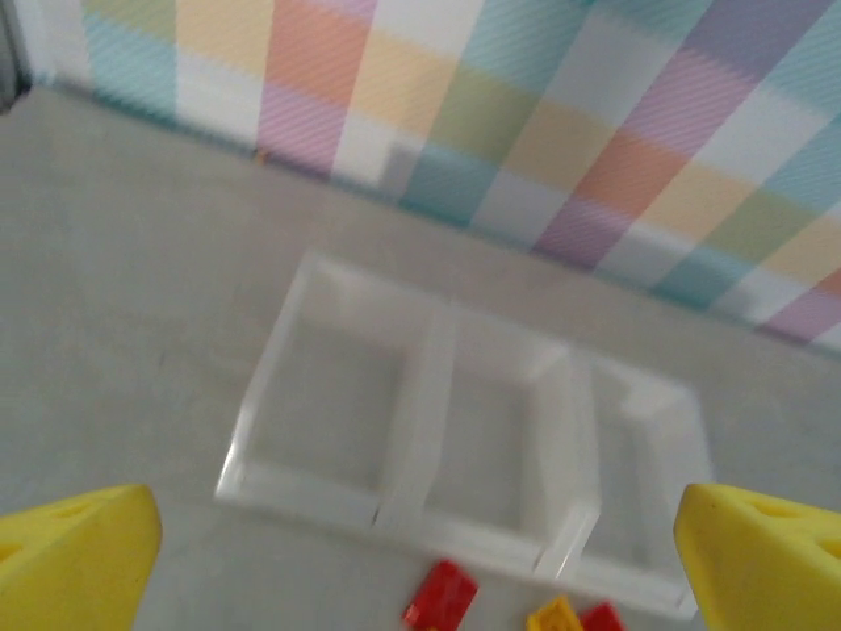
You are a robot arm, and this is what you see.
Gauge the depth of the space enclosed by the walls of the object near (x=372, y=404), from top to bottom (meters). About 0.076 m
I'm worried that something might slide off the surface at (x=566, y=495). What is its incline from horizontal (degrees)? About 87°
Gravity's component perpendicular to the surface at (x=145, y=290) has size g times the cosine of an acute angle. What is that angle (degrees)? About 0°
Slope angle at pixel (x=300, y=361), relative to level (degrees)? About 1°
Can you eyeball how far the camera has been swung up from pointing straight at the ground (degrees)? About 42°
